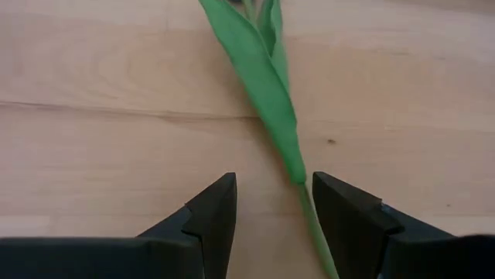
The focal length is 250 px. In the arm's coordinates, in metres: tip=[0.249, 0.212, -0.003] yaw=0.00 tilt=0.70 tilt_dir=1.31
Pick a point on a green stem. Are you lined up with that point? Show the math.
Green stem: pixel (309, 225)
Going straight down, the gripper lands at: (265, 189)
Gap right in the picture ~ 0.021 m
Gap up in the picture ~ -0.016 m
Picture right, in the arm's axes = (cos(yaw), sin(yaw)) = (cos(0.00), sin(0.00)) = (1.000, 0.000)
Picture up, in the arm's axes = (-sin(yaw), cos(yaw)) = (0.000, 1.000)
Move = gap right * picture right + gap up * picture up = 0.021 * (1.000, 0.000) + (-0.016) * (0.000, 1.000) = (0.021, -0.016) m
Target = tip + move = (0.249, 0.212) + (0.021, -0.016) = (0.270, 0.196) m
Length of the move = sqrt(0.021**2 + (-0.016)**2) = 0.026 m
Lined up (within 0.02 m)? 0.026 >= 0.02, so no
